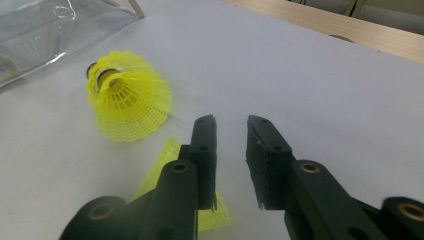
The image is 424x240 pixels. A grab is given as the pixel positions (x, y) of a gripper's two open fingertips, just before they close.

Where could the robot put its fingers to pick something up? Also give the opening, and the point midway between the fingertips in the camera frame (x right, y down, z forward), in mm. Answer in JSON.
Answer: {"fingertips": [[78, 107], [165, 70]], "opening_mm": 85, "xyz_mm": [-82, -30, 203]}

